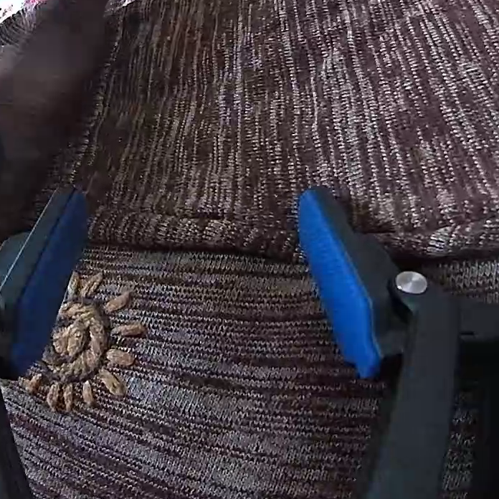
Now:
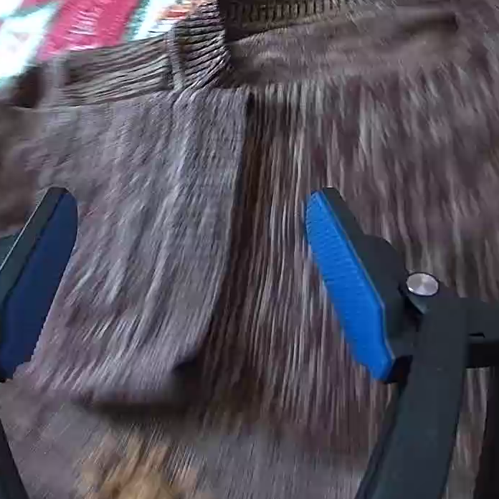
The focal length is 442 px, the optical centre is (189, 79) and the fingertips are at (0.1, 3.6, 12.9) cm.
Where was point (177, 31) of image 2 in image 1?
out of view
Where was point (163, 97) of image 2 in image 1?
[114, 10]
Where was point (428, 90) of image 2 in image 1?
out of view
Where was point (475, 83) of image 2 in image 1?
out of view
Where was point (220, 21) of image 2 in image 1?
out of view
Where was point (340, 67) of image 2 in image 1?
out of view
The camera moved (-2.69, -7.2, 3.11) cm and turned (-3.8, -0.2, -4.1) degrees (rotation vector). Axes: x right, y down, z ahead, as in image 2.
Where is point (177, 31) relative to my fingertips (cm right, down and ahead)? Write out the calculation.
Same point in image 1: out of view, so can't triangulate
Estimated depth ≈ 24.3 cm
Right of the camera = (x - centre x) * depth / focal length = (177 - 189) * 24.3 / 442 = -0.7 cm
Down from the camera = (y - centre y) * depth / focal length = (31 - 79) * 24.3 / 442 = -2.6 cm
Offset = (right, down, depth) - fingertips = (-0.7, -2.6, 24.3) - (0.1, 3.6, 12.9) = (-0.8, -6.2, 11.4) cm
Is that point where the fingertips would close? no
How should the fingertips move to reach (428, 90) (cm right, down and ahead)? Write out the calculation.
Same point in image 1: out of view, so can't triangulate
Estimated depth ≈ 15.3 cm
Right of the camera ≈ 9.2 cm
Down from the camera ≈ 0.4 cm
Offset = (right, down, depth) - fingertips = (9.2, 0.4, 15.3) - (0.1, 3.6, 12.9) = (9.1, -3.2, 2.4) cm
Is that point where the fingertips would close? no
